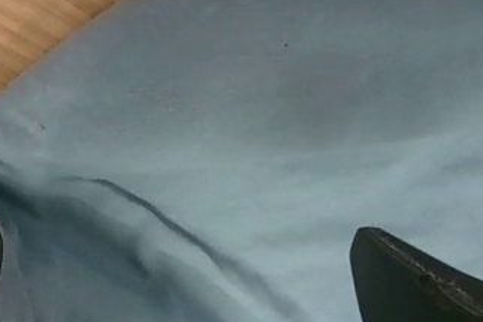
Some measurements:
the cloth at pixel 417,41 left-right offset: 6.8 cm to the right
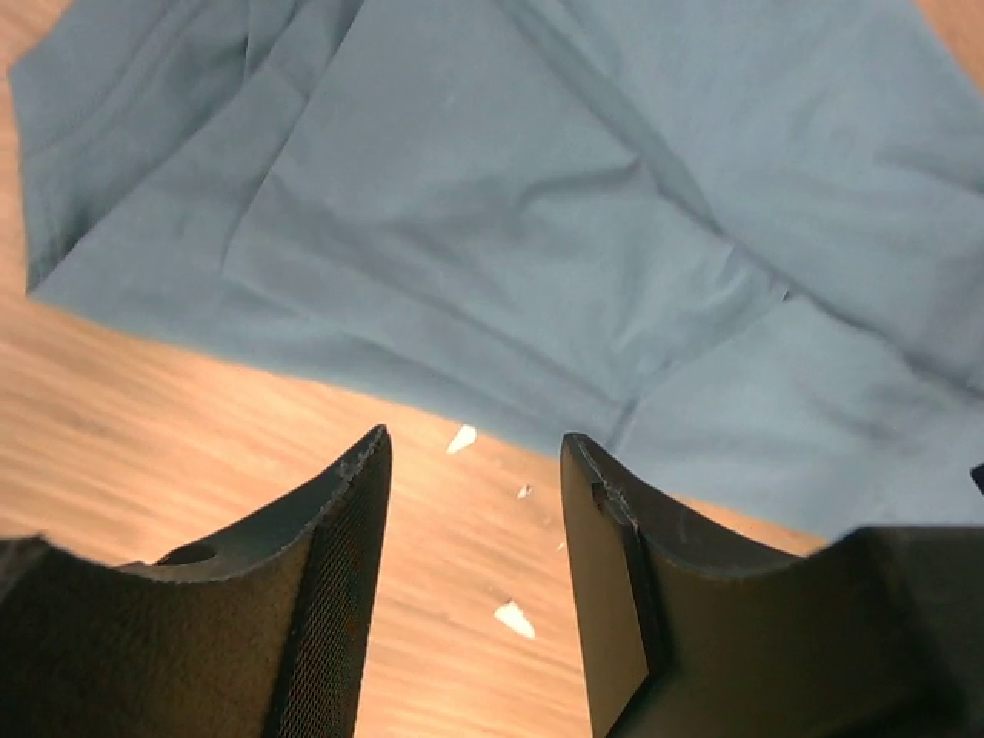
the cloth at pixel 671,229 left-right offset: 8.0 cm to the right
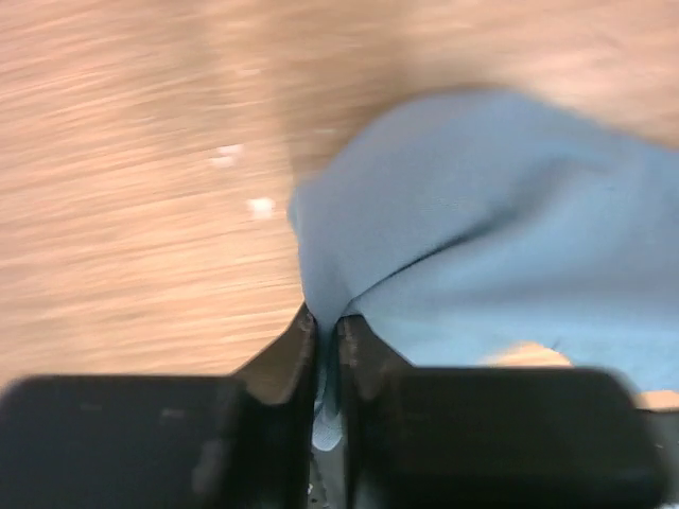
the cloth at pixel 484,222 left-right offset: 9.4 cm to the right
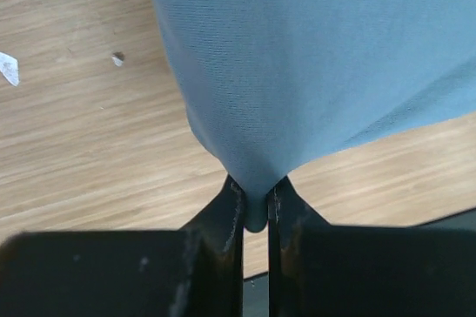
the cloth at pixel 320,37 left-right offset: 2.8 cm to the right
